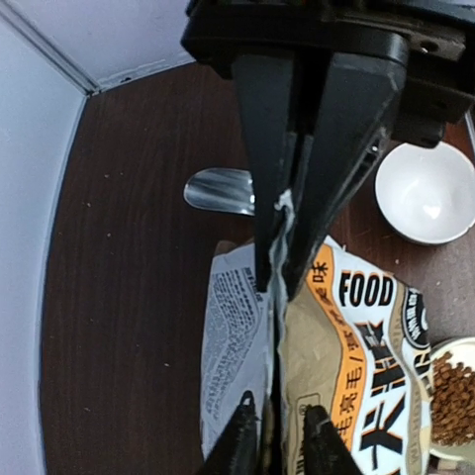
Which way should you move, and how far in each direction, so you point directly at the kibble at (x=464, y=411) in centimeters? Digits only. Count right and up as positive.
18.8, -17.7
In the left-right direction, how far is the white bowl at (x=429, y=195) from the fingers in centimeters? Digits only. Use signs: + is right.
17.7
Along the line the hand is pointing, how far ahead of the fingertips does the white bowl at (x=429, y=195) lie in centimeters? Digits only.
29.5
